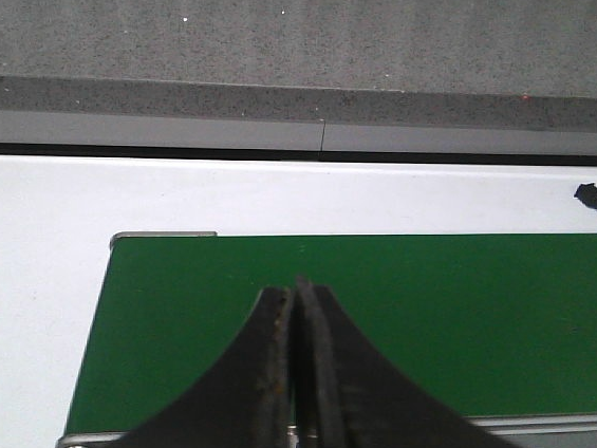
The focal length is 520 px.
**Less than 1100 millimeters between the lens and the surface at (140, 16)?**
Yes.

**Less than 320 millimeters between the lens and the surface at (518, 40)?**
No.

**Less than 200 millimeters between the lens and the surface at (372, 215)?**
No.

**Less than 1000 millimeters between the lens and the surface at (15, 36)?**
Yes.

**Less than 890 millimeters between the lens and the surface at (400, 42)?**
Yes.

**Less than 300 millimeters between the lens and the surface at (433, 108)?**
No.

